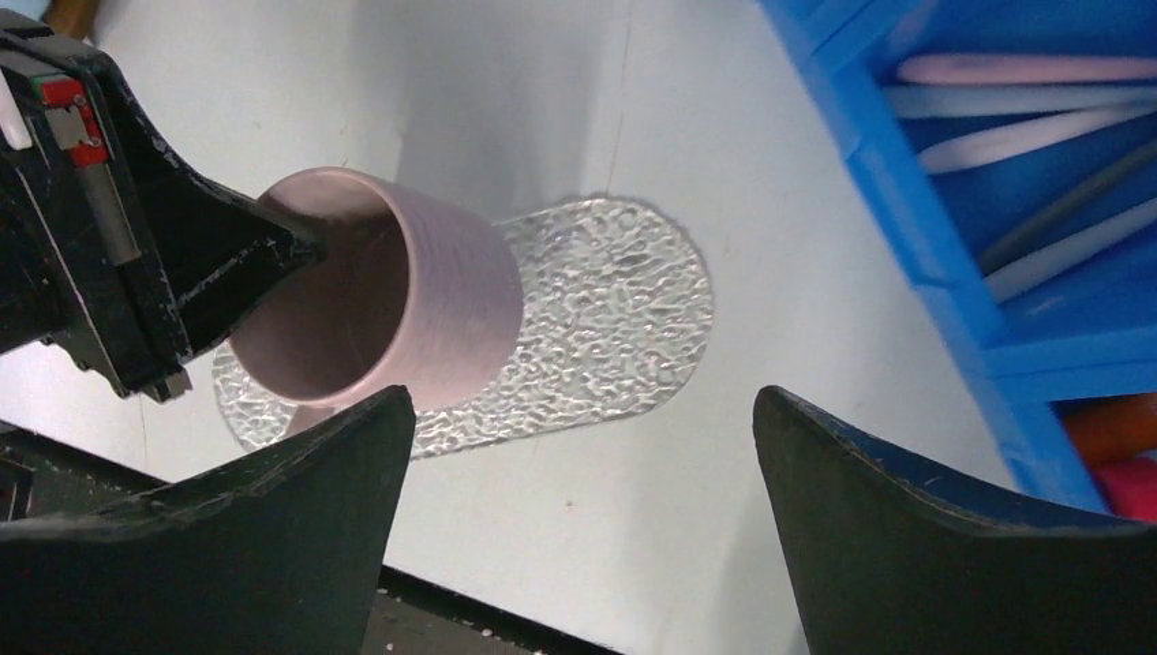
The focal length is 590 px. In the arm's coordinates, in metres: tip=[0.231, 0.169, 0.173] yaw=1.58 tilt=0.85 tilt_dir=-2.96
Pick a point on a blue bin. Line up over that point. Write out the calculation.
Blue bin: at (1058, 347)
Where the gripper would land: (643, 347)
Gap right in the image: about 0.156 m
Gap up in the image: about 0.009 m
Image right, in the arm's axes = (cos(yaw), sin(yaw)) = (cos(1.58), sin(1.58)) = (-0.009, 1.000)
Image up, in the arm's axes = (-sin(yaw), cos(yaw)) = (-1.000, -0.009)
Move = gap right * image right + gap up * image up = 0.156 * (-0.009, 1.000) + 0.009 * (-1.000, -0.009) = (-0.010, 0.156) m
Target = tip + move = (0.231, 0.169) + (-0.010, 0.156) = (0.221, 0.325) m
Distance to move = sqrt((-0.010)^2 + 0.156^2) = 0.156 m
Lined up already (within 0.02 m)? 0.156 >= 0.02, so no
